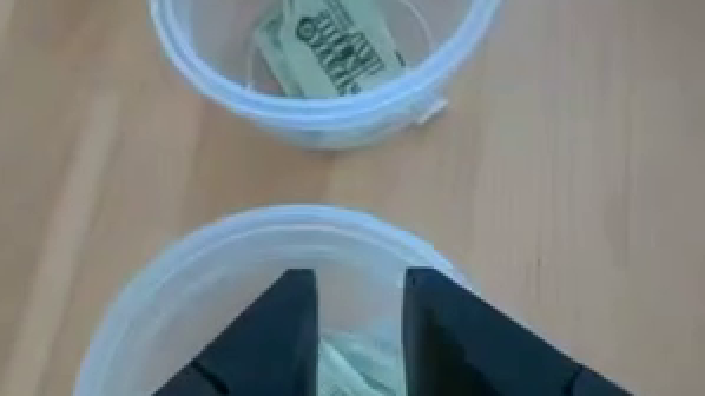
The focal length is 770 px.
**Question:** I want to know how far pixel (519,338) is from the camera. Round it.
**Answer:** around 3 in

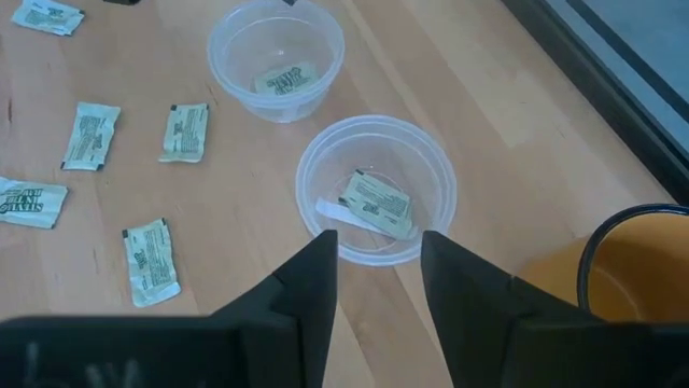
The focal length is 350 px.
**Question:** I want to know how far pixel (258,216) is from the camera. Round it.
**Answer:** around 11 in

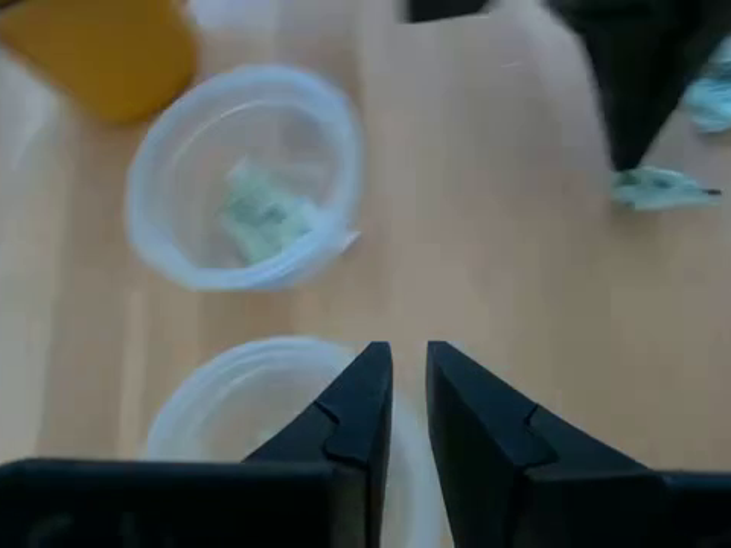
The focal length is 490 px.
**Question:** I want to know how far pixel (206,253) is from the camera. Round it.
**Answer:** around 10 in

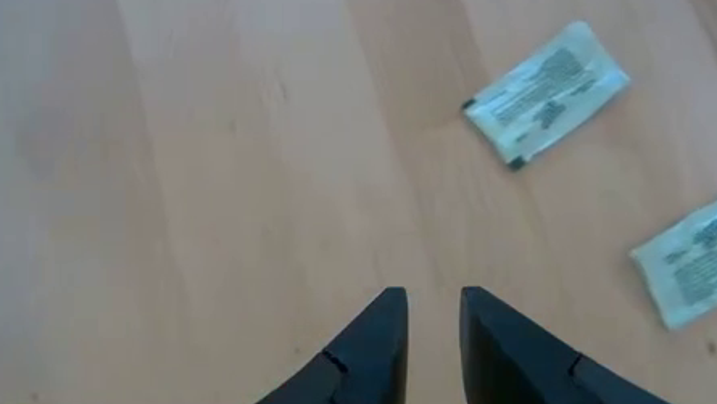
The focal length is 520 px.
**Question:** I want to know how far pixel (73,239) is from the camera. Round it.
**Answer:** around 8 in

